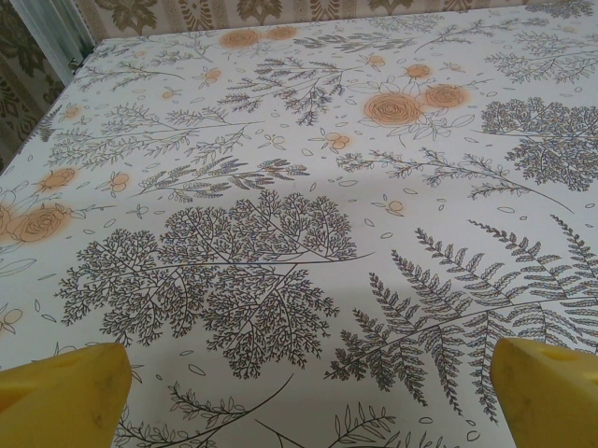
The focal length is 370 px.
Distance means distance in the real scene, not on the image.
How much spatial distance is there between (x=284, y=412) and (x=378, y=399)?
0.038m

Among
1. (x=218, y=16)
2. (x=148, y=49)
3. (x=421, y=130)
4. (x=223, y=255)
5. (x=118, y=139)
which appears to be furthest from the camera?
(x=218, y=16)

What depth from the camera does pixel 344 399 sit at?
0.476 ft

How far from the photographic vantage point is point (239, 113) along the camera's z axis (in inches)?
10.80

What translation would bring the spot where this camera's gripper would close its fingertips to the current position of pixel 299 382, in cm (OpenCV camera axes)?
(-0.3, 3.1, 5.7)

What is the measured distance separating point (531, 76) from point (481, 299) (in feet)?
0.670

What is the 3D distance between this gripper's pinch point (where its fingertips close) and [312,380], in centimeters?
6.5

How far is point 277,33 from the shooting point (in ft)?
1.158

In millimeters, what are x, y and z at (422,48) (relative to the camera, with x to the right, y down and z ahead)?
(105, -153, 314)

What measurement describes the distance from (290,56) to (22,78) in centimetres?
27.5

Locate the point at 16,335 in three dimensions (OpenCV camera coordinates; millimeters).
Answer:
(-138, 54, 174)

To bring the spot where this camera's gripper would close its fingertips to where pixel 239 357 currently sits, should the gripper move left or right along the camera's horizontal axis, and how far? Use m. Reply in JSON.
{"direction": "left", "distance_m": 0.029}

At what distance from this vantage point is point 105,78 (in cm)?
32.6

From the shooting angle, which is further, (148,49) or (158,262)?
(148,49)

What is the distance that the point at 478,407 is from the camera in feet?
0.457

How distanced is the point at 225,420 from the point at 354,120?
0.659 ft

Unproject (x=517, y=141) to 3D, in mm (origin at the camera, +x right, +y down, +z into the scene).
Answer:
(138, -53, 231)

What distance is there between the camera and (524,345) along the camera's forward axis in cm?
8.2

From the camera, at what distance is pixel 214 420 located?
0.144 m

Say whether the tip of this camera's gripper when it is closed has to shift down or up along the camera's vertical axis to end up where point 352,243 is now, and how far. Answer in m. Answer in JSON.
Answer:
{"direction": "up", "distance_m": 0.025}

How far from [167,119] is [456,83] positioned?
0.222m

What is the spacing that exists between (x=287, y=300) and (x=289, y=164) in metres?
0.095

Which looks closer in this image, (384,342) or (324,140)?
(384,342)

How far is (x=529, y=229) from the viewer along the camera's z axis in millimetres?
188

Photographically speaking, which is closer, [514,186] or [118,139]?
[514,186]

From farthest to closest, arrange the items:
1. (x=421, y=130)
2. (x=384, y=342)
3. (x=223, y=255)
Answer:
(x=421, y=130) > (x=223, y=255) > (x=384, y=342)

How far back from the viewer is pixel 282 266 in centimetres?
18.6
